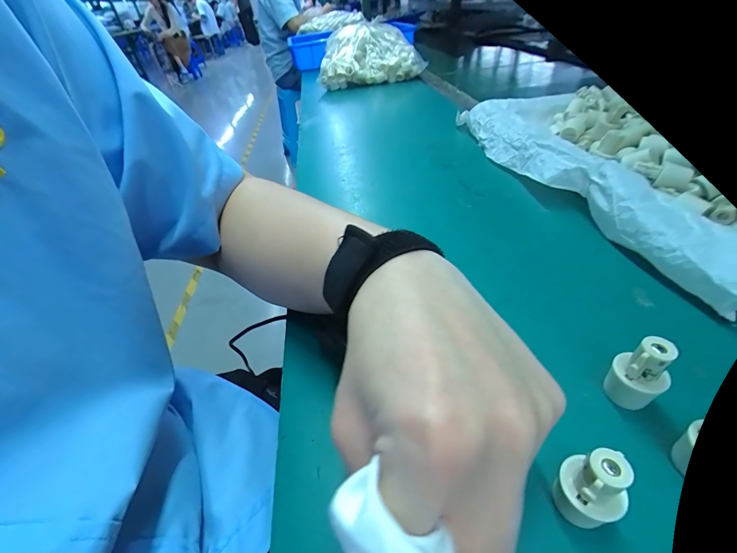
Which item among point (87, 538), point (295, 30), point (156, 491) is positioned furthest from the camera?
point (295, 30)

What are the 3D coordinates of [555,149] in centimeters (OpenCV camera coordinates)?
(19.4, -13.2, 34.0)

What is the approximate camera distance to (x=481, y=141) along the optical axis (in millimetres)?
455

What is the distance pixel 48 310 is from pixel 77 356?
2.8 centimetres

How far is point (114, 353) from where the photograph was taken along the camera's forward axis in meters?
0.191

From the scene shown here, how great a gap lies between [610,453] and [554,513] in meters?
0.046

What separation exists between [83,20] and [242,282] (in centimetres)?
19.5

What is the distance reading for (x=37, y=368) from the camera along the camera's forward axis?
0.511 feet

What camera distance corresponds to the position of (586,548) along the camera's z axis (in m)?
0.141

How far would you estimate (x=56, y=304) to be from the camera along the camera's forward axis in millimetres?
167

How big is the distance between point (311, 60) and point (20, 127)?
1.160 m

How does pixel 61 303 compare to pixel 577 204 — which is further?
pixel 577 204

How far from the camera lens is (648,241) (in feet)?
0.793

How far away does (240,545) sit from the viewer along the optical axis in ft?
0.722

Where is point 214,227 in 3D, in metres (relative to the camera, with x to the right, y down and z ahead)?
(-0.122, -0.038, 0.257)

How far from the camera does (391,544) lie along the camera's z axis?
0.088m

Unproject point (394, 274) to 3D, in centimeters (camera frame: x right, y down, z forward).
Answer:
(1.2, -0.1, 14.6)

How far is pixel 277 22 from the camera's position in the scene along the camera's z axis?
2078mm

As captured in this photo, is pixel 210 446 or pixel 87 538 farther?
pixel 210 446

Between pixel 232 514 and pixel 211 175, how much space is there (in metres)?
0.248

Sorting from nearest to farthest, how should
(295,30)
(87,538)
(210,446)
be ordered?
(87,538)
(210,446)
(295,30)

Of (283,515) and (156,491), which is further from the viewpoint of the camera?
(156,491)

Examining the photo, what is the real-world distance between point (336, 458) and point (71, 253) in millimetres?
176
